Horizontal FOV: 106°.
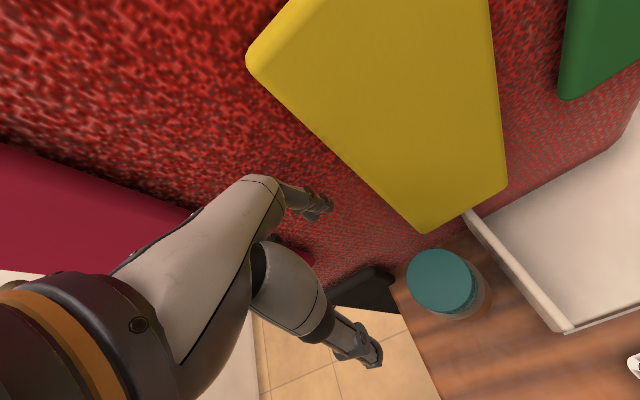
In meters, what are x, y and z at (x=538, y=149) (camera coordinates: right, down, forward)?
(0.282, -0.065, 0.315)

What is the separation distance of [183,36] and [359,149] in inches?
5.19

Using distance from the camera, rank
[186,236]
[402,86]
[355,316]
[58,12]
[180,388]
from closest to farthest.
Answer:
1. [180,388]
2. [186,236]
3. [58,12]
4. [402,86]
5. [355,316]

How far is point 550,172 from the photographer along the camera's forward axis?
1.223 ft

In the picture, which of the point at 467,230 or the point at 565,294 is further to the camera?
the point at 467,230

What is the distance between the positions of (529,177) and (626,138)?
0.496 ft

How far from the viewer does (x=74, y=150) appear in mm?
160

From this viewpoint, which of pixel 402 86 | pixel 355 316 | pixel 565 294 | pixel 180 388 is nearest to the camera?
pixel 180 388

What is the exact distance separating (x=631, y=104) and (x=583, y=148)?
0.064m

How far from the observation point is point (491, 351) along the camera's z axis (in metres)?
0.366

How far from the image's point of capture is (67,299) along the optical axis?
53 millimetres

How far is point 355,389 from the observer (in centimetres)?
111.6

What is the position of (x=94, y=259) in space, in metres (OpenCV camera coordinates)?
(-0.189, 0.050, 0.204)

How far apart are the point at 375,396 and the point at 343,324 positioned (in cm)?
124.1

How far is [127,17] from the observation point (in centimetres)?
12.1

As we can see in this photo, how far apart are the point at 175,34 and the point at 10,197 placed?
139 millimetres

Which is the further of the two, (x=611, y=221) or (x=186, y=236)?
(x=611, y=221)

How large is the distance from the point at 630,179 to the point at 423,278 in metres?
0.332

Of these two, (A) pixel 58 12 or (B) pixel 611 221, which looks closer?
(A) pixel 58 12

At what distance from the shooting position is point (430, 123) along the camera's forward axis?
0.195m

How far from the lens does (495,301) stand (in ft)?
1.264

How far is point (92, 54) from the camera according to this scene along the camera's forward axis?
127mm

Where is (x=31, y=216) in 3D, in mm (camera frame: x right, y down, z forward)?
(-188, 11, 159)
